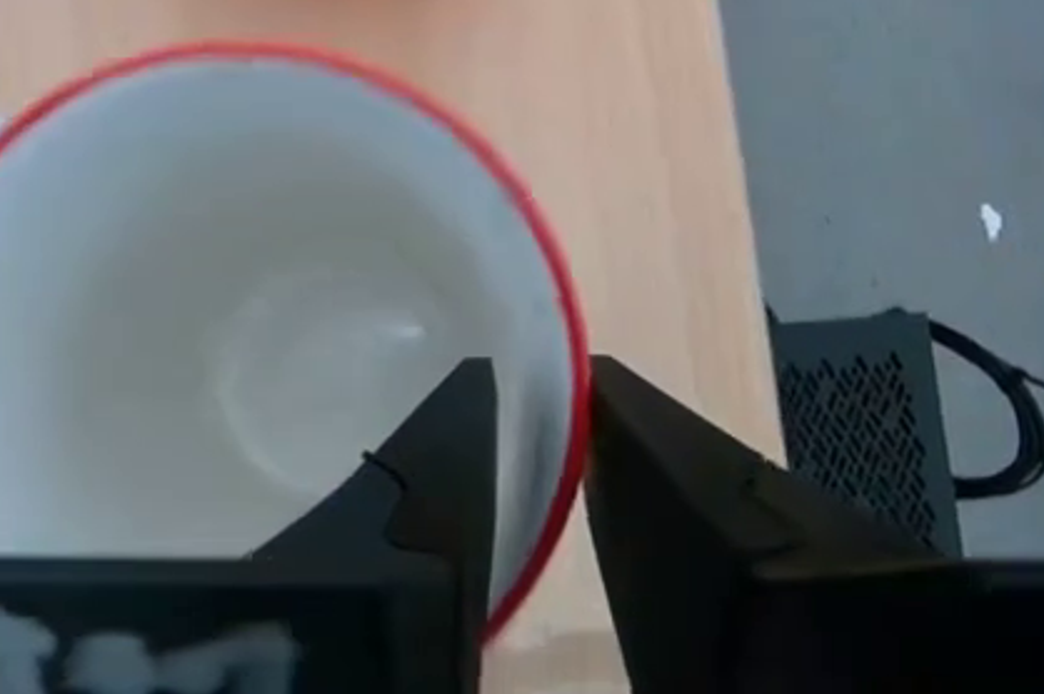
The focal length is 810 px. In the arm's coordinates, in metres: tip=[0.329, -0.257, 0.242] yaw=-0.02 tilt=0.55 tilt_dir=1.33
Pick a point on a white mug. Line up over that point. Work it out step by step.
White mug: pixel (206, 348)
Where the gripper would land: (445, 390)
Gap right in the picture ≈ -0.050 m
Gap up in the picture ≈ 0.007 m
Picture right, in the arm's axes = (cos(yaw), sin(yaw)) = (cos(-0.02), sin(-0.02)) = (1.000, -0.020)
Picture up, in the arm's axes = (-sin(yaw), cos(yaw)) = (0.020, 1.000)
Move = gap right × picture right + gap up × picture up = -0.050 × (1.000, -0.020) + 0.007 × (0.020, 1.000) = (-0.050, 0.008) m
Target = tip + move = (0.329, -0.257) + (-0.050, 0.008) = (0.279, -0.249) m
Distance to move = √((-0.050)² + 0.008²) = 0.051 m
Lined up before moving (within 0.02 m)? 0.051 ≥ 0.02, so no
